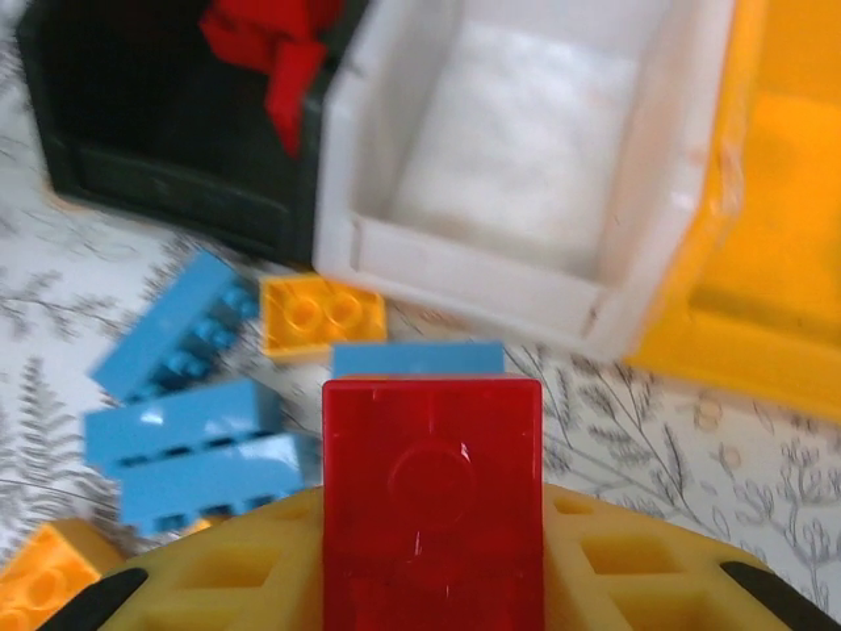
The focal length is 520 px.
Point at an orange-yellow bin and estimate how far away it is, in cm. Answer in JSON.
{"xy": [754, 255], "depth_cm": 22.8}
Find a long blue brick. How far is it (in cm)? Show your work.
Pixel: (171, 349)
Edge pixels: (123, 401), (238, 275)
Apparent size = √((238 - 123)² + (401 - 275)²) = 171 px
Physical size ≈ 6.2 cm
Distance = focal length × physical size / apparent size = 520 × 6.2 / 171 = 18.9 cm
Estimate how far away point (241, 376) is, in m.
0.219
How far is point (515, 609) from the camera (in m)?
0.071
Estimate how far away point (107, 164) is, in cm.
20.6
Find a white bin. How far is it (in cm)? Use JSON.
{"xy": [515, 145], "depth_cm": 24.8}
